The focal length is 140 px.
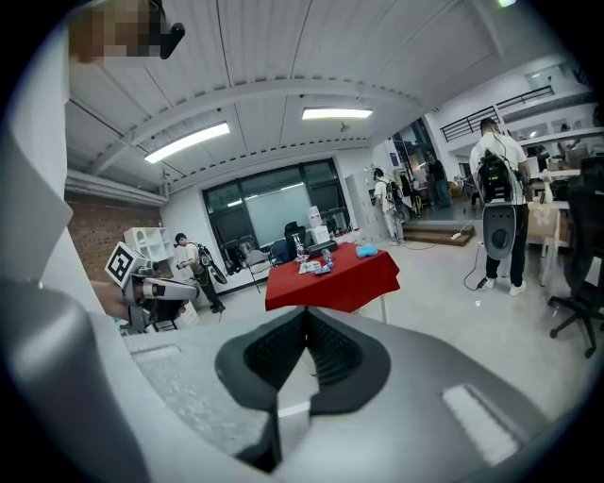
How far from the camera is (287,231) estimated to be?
297.8 centimetres

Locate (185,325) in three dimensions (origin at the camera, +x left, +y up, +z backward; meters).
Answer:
(1.984, -1.475, -1.745)

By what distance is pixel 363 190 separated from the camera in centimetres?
334.9

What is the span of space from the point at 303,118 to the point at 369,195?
2.457 metres

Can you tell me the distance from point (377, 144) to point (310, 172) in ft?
7.348

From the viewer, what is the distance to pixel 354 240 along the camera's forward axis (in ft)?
11.640

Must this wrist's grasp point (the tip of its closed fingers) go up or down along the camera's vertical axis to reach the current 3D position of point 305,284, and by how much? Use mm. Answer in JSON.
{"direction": "down", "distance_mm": 212}

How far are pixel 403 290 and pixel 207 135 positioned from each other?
3218 mm

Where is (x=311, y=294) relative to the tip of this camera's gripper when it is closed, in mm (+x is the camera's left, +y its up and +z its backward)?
(-51, -268, -663)

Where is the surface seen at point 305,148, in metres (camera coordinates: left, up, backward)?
(-0.031, 2.334, -3.364)

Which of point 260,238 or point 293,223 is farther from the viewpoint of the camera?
point 260,238

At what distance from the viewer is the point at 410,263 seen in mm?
2013

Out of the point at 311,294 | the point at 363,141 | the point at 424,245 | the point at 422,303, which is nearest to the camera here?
the point at 311,294

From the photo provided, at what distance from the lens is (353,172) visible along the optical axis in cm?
378.4

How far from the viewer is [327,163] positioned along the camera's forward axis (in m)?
3.937

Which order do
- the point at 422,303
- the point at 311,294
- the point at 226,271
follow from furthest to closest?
the point at 226,271 → the point at 422,303 → the point at 311,294

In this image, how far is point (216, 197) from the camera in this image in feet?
10.976

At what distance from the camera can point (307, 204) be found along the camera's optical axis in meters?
3.863

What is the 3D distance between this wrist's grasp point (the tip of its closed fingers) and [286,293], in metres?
0.696

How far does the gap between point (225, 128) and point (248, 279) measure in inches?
122.28

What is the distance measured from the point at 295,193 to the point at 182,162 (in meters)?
2.776

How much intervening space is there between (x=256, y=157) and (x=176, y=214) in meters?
2.418

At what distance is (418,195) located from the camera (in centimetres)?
402.7

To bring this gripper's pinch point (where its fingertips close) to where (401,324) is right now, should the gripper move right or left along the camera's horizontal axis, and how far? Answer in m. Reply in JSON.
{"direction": "right", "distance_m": 0.900}

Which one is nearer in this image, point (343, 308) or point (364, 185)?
point (343, 308)

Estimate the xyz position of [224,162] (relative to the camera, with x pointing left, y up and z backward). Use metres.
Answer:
(1.922, 1.810, -2.932)
